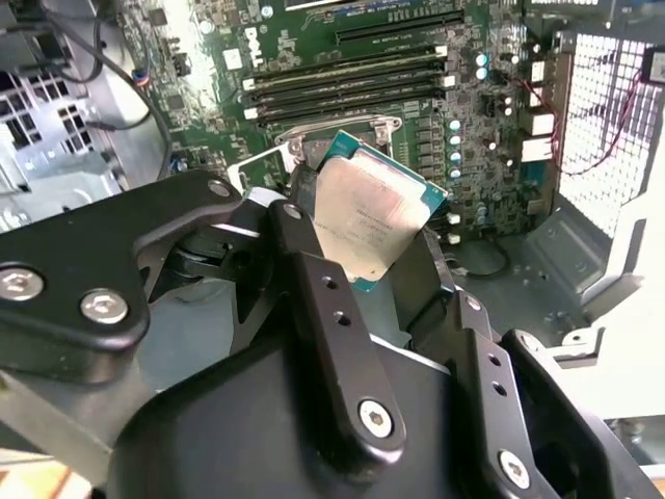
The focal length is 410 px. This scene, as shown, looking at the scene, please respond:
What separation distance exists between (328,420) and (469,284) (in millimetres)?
296

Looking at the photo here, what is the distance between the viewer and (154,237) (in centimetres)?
7.9

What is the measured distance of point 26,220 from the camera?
0.939 feet

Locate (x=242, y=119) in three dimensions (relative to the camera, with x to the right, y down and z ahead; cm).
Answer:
(-7.0, -10.2, 32.9)

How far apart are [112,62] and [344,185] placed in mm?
251

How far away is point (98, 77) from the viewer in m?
0.326

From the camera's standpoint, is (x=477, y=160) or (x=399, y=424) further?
(x=477, y=160)

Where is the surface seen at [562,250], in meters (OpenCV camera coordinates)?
(0.161, 0.002, 0.285)

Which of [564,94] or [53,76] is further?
[53,76]

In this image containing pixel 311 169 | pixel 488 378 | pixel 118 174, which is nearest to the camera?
pixel 488 378

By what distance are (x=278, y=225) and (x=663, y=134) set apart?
18.4cm

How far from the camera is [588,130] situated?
26.3 centimetres

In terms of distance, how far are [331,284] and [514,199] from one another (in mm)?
320

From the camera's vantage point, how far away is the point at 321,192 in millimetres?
142

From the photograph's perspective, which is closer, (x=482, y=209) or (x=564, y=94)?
(x=564, y=94)

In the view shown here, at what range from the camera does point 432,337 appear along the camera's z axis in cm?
11.9

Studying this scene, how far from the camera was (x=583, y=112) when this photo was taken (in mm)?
266

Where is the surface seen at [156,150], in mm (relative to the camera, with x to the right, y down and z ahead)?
(-152, -85, 357)

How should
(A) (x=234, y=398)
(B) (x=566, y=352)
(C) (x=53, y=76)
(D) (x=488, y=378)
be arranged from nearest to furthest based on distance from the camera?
(A) (x=234, y=398)
(D) (x=488, y=378)
(B) (x=566, y=352)
(C) (x=53, y=76)

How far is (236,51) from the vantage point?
30.3 cm

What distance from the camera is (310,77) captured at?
0.309m

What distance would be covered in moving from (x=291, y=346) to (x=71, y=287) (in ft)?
0.121
